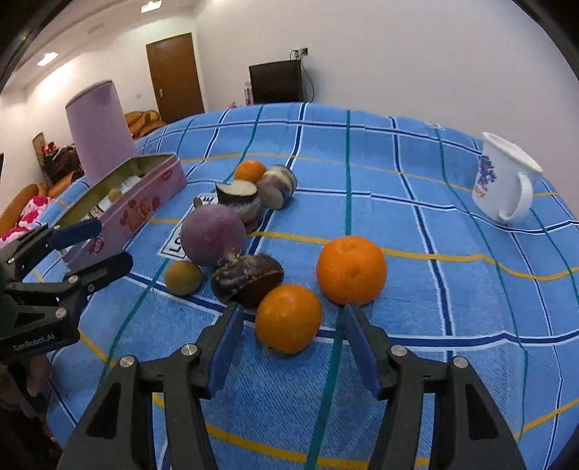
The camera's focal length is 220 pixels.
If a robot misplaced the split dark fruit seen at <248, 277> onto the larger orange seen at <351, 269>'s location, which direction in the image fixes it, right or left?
left

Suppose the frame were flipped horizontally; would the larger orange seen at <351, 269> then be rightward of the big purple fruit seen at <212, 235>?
no

